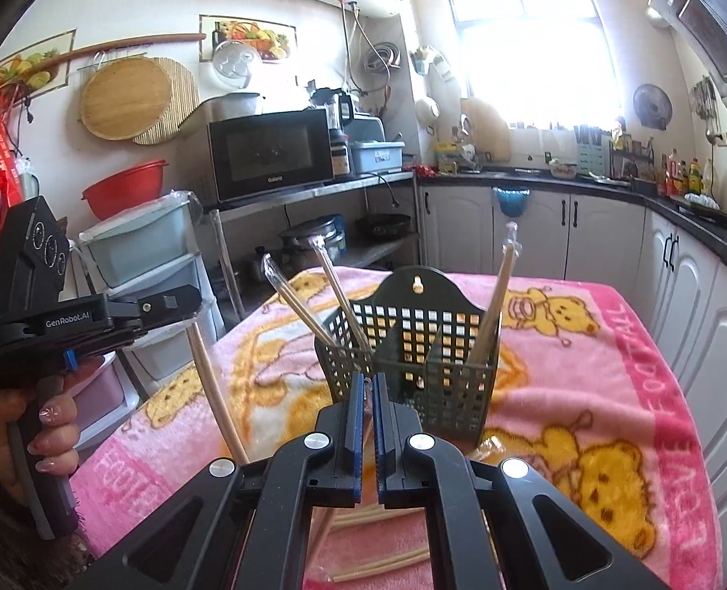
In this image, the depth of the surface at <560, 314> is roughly 46.8cm.
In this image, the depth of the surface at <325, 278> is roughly 75.7cm.
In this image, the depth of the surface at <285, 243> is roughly 116.0cm.
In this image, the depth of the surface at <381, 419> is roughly 9.1cm.
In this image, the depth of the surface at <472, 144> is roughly 165.0cm.
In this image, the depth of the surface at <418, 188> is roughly 163.3cm.
